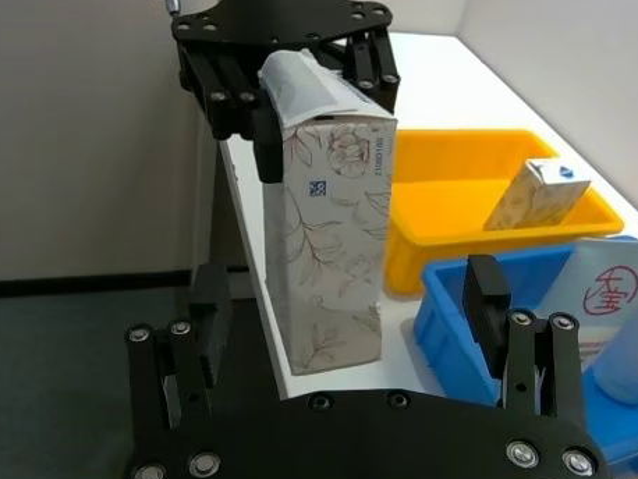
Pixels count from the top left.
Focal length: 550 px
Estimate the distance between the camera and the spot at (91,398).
That's 1.195 m.

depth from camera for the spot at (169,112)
Around 1.081 m.

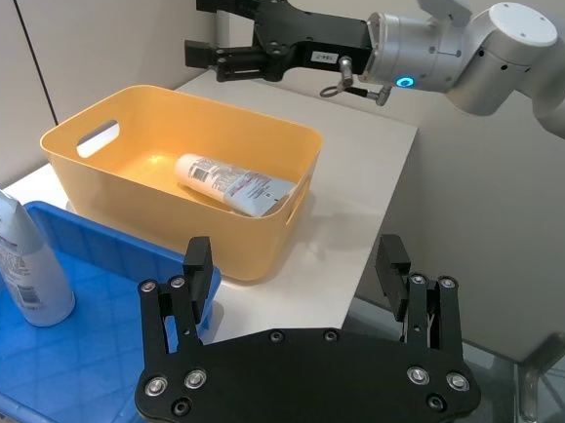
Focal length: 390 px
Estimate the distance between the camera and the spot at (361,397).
That's 0.104 m.

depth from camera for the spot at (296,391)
Around 0.105 m.

